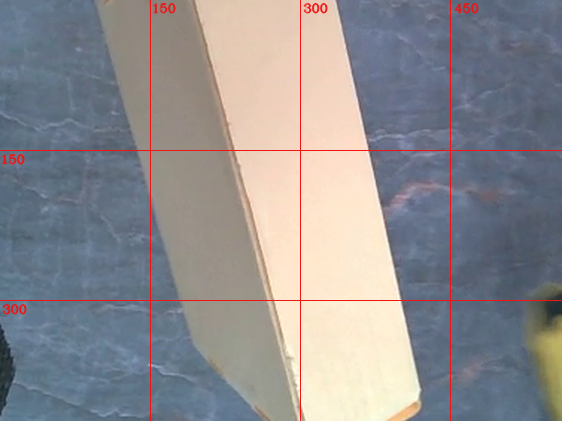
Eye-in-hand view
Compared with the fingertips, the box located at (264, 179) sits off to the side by 0.3 inches to the left.
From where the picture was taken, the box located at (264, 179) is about 6.0 inches away.
